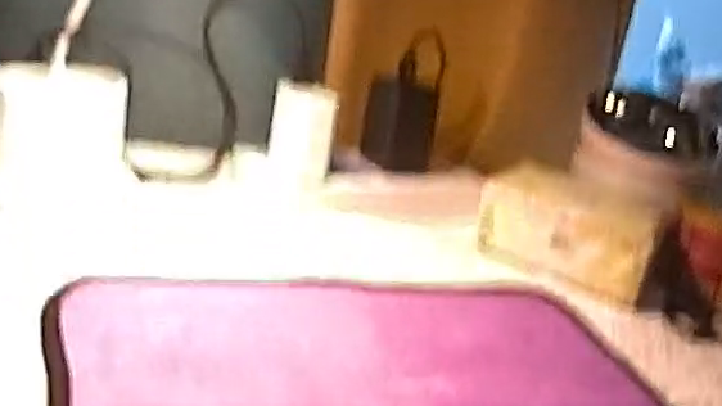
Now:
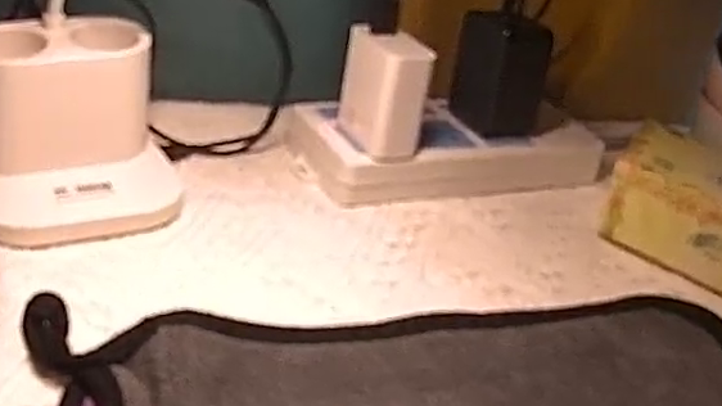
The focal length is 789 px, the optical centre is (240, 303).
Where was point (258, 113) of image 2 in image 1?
[208, 153]
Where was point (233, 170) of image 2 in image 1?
[186, 191]
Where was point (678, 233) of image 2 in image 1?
[537, 235]
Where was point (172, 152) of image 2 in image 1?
[141, 175]
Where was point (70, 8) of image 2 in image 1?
[70, 57]
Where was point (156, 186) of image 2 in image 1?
[126, 196]
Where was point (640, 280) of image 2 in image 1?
[506, 274]
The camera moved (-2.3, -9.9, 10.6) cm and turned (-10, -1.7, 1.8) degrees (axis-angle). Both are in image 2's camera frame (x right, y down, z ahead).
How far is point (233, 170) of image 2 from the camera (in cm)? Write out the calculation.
Match in image 1: (186, 191)
Lens distortion: small
Without the rotation = (186, 191) rotated by (10, 1.7, -1.8) degrees = (202, 47)
Disparity in y = 47 - 170 = -123 px
Pixels from centre = 47 - 303 = -256 px
Depth = (focal length · move down - pixels from centre · move ahead) / disparity = (789 · (-9.9) - (-256) · 10.6) / (-123) = (-7811.1 - (-2713.6)) / (-123) = -5097.5 / (-123) = 41.4 cm
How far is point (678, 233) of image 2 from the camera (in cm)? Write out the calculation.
Match in image 1: (537, 235)
Lens distortion: too large to triangulate
Depth ≈ 37.2 cm
